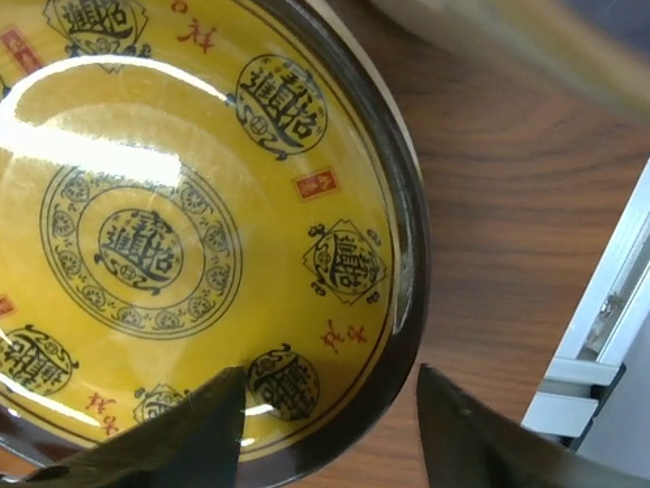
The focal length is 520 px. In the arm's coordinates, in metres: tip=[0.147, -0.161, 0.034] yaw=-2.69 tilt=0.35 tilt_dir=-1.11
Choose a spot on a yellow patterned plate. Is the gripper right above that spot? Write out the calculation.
Yellow patterned plate: pixel (165, 191)
Spot straight below the gripper: (329, 377)
Offset right in the image ≈ -0.041 m
Offset up in the image ≈ 0.053 m
Image right, in the arm's axes = (cos(yaw), sin(yaw)) = (cos(-2.69), sin(-2.69)) = (-0.900, -0.436)
Image up, in the arm's axes = (-sin(yaw), cos(yaw)) = (0.436, -0.900)
Move = offset right * image right + offset up * image up = -0.041 * (-0.900, -0.436) + 0.053 * (0.436, -0.900) = (0.060, -0.030) m
New position = tip + move = (0.147, -0.161) + (0.060, -0.030) = (0.207, -0.191) m
Length of the move = sqrt(0.060^2 + (-0.030)^2) = 0.067 m
Lined up (within 0.02 m)? 0.067 >= 0.02, so no
